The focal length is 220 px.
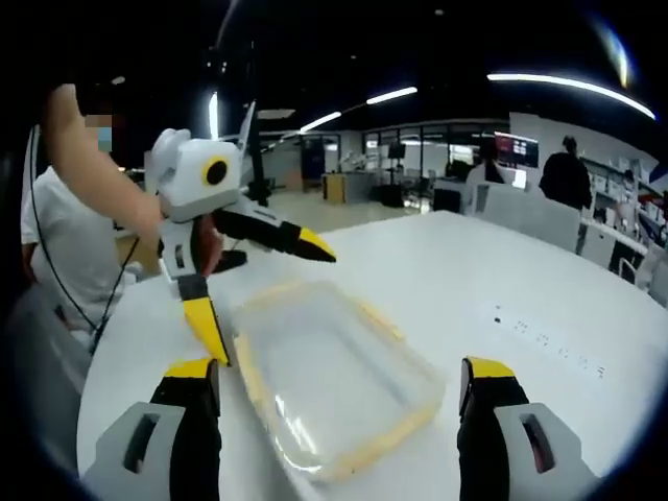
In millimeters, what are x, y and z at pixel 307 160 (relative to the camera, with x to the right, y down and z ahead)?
(-790, -2506, 5285)

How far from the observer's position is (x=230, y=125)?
418.5cm

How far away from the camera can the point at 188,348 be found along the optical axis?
22.4 centimetres

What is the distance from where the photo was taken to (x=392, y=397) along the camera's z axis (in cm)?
17.4

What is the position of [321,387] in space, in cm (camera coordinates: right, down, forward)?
(-1.6, 12.8, 18.9)

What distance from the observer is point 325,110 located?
4680mm

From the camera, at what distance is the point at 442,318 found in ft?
0.89

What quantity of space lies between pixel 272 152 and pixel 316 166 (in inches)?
47.46

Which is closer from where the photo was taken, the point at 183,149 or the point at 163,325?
the point at 183,149

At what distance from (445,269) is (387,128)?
5632mm

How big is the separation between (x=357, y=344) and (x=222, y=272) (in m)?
0.33

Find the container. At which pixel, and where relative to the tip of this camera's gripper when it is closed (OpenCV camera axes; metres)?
(344,365), offset (-0.004, 0.060, 0.088)

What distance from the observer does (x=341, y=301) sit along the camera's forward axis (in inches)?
12.91

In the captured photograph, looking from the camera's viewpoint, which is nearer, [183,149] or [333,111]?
[183,149]

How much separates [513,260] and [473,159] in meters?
5.03

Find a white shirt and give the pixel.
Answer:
(52, 251)

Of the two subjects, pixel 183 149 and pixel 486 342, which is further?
pixel 486 342

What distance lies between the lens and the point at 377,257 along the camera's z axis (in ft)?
1.54

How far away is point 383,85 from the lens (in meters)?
3.46
